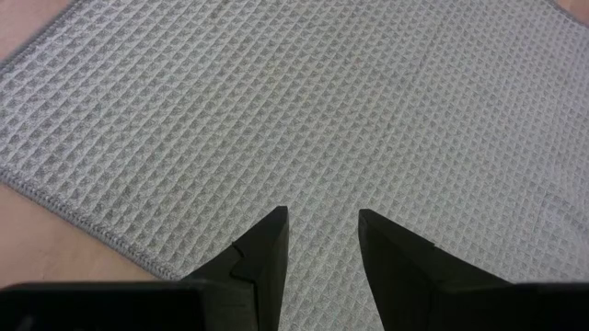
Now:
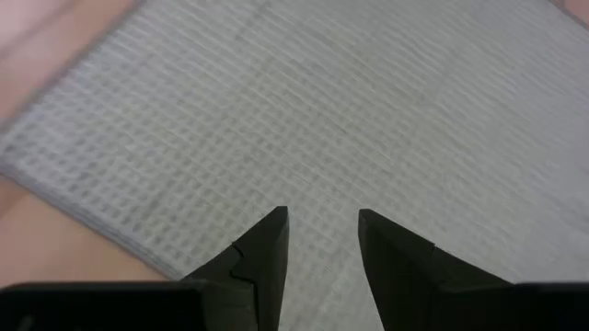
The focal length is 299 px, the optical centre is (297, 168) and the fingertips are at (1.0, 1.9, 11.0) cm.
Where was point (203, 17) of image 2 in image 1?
out of view
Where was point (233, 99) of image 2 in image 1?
[209, 81]
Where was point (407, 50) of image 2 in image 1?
[385, 30]
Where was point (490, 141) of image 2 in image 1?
[469, 124]
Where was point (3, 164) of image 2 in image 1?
out of view
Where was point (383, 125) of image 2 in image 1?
[362, 108]
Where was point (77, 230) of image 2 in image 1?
[43, 218]
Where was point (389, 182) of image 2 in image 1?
[370, 166]
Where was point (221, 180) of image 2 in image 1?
[197, 166]
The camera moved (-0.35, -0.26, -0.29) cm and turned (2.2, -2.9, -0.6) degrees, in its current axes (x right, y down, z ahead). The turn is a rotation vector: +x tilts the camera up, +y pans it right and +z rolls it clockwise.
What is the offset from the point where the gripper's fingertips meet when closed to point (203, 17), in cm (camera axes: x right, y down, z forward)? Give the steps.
Match in image 1: out of view, so can't triangulate
Estimated depth ≈ 19.5 cm
Right of the camera ≈ -6.1 cm
Down from the camera ≈ -10.0 cm
Offset = (right, down, depth) − fingertips = (-6.1, -10.0, 19.5) − (1.0, 1.9, 11.0) = (-7.1, -11.9, 8.5) cm
Would the fingertips close on that exact spot? no
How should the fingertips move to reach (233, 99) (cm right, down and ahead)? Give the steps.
Match in image 1: (209, 81)
Lens distortion: small
Without the rotation = (209, 81) rotated by (-2.2, 2.9, 0.6) degrees = (227, 94)
Parallax in x = 227 − 233 = -6 px, too small to triangulate
Estimated depth ≈ 18.5 cm
Right of the camera = (x − centre x) × depth ÷ focal length = (233 − 297) × 18.5 ÷ 299 = -4.0 cm
Down from the camera = (y − centre y) × depth ÷ focal length = (99 − 168) × 18.5 ÷ 299 = -4.3 cm
Offset = (right, down, depth) − fingertips = (-4.0, -4.3, 18.5) − (1.0, 1.9, 11.0) = (-5.0, -6.2, 7.5) cm
Would the fingertips close on that exact spot? no
